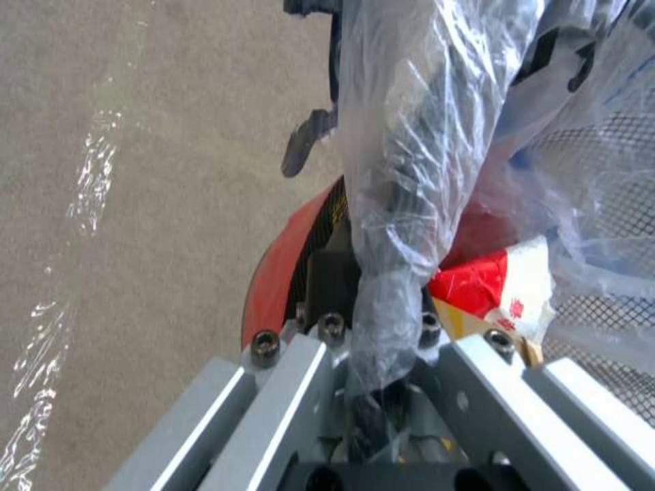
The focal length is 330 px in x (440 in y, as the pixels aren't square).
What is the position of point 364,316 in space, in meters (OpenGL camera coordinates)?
(0.010, -0.015, -0.092)

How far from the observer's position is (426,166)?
8.7 centimetres

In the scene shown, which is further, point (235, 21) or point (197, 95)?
point (235, 21)

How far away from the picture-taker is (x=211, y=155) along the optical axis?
22.37 inches

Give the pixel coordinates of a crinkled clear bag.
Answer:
(416, 150)

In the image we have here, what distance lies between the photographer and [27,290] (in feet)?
1.242

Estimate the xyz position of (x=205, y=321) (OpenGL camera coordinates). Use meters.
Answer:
(-0.176, -0.084, -0.478)

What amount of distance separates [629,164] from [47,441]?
0.516m

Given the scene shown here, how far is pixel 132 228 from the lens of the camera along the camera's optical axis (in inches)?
18.18

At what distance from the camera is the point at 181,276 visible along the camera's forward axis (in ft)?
1.571

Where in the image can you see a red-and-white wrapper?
[505,287]

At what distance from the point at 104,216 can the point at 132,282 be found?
79mm

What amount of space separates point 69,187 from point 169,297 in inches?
6.56

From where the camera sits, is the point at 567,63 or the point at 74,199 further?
the point at 74,199

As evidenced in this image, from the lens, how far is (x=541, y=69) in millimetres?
134

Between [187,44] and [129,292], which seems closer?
[129,292]

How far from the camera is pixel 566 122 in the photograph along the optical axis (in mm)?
156

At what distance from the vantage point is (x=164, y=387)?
42.4 centimetres

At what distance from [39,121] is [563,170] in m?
0.582
